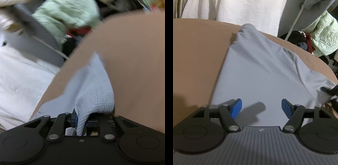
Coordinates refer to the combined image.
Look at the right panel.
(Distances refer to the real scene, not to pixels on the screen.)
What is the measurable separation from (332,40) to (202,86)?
108.9cm

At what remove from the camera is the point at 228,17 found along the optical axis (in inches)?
19.23

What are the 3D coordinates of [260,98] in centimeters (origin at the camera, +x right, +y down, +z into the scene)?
(1.0, 3.3, 18.6)

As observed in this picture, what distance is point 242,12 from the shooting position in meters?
0.485

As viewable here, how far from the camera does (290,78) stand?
255mm

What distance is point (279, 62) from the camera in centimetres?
27.2

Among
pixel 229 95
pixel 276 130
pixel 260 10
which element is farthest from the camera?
pixel 260 10

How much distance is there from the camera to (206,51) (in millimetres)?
229

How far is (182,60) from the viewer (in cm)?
18.3

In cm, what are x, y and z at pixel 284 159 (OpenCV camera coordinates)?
(1.5, 4.1, 3.5)

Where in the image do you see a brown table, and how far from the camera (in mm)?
(190,57), 199 mm

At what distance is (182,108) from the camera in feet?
0.409

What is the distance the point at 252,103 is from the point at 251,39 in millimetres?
206

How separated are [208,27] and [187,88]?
31.5 cm

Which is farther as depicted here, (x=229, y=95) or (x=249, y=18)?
(x=249, y=18)

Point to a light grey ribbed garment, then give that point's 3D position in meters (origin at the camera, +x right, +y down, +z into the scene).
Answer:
[259,68], at (0.011, -0.035, 0.236)

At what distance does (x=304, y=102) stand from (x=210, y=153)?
24.3cm

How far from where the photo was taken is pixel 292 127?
0.202ft

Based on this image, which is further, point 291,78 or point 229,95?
point 291,78

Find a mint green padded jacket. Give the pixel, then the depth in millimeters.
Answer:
[325, 36], 663 millimeters
